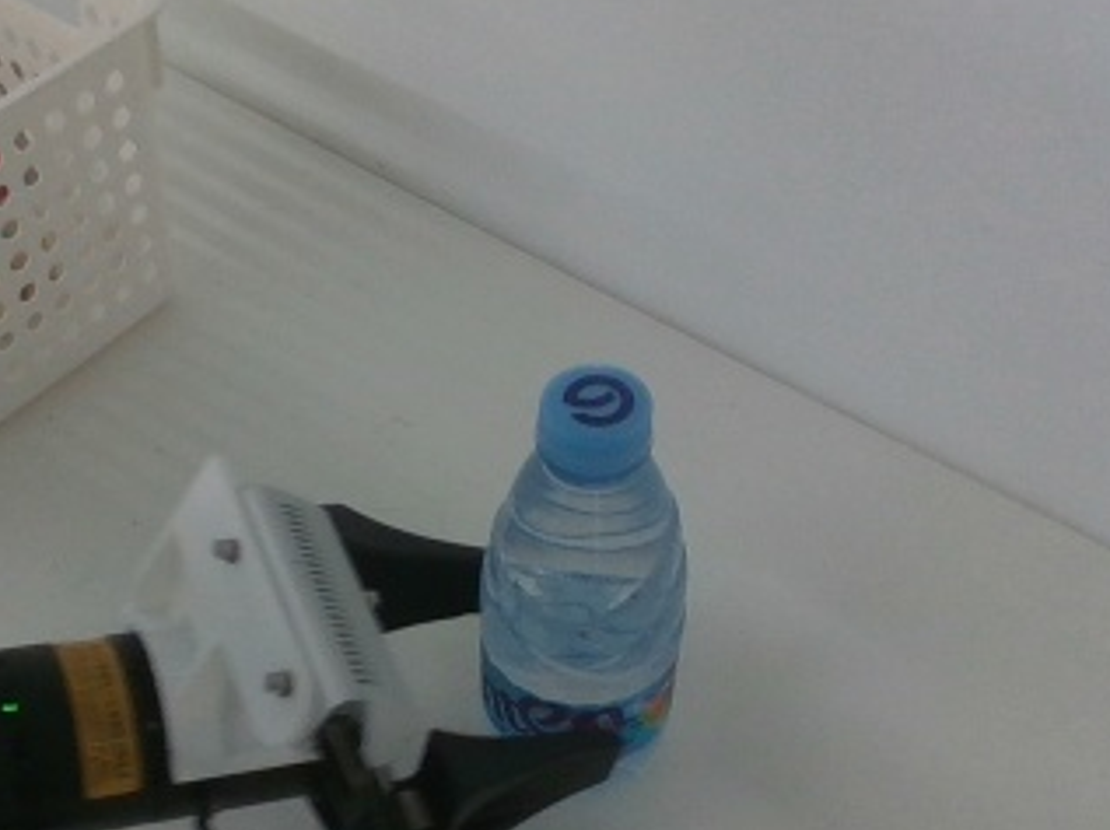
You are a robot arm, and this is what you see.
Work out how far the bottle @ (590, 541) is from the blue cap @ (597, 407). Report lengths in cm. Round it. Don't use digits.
Four centimetres.
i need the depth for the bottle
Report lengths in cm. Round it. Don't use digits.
Forty-five centimetres.
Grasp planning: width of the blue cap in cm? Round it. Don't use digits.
Three centimetres.
